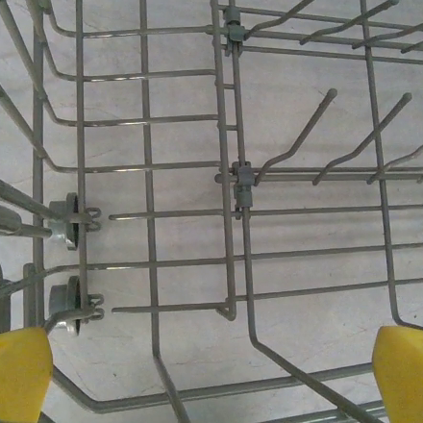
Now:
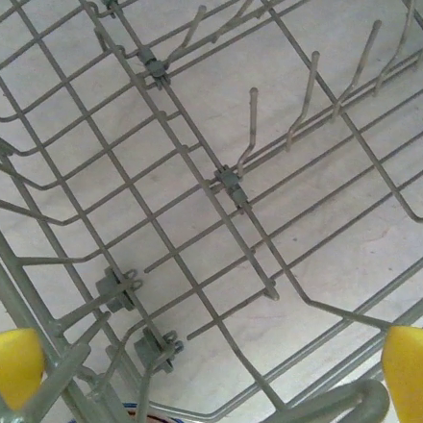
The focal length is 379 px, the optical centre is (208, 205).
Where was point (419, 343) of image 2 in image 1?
on the gripper
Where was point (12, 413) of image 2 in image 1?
on the gripper
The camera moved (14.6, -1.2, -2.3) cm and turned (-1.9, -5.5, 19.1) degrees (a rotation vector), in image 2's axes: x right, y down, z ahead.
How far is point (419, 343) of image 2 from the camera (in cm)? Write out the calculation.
Match in image 1: it moves with the camera, so can't triangulate
Depth ≈ 7.9 cm
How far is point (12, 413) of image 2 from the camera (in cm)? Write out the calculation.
Match in image 1: it moves with the camera, so can't triangulate
Depth ≈ 7.2 cm
